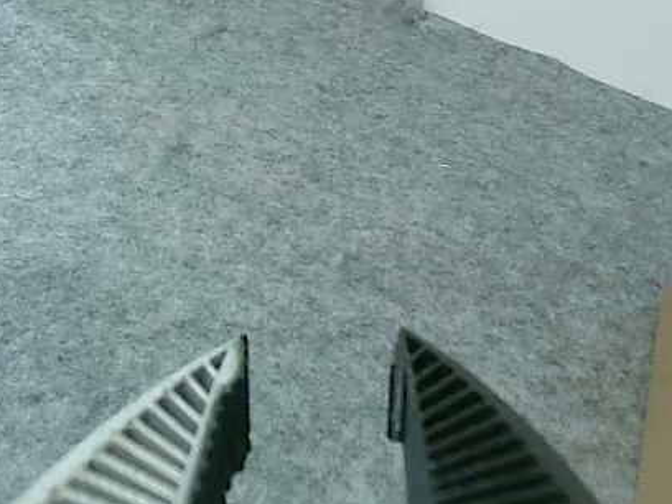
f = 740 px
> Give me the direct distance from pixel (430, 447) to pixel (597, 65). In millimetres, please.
roughly 517 mm
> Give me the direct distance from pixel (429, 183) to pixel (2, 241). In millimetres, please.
roughly 218 mm
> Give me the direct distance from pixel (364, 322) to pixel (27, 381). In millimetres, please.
roughly 145 mm
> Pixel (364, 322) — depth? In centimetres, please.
Pixel (364, 322) sits about 34.2 cm away.
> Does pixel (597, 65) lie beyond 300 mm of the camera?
Yes.
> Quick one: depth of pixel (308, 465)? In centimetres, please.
28.9 cm.
